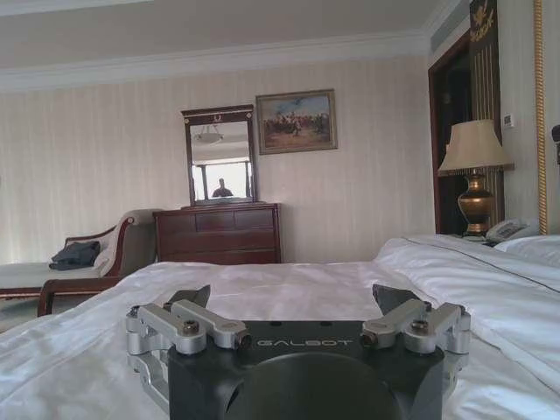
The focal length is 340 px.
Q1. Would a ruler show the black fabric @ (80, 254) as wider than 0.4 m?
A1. no

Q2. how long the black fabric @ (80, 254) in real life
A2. 0.43 m

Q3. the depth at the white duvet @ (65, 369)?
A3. 0.63 m

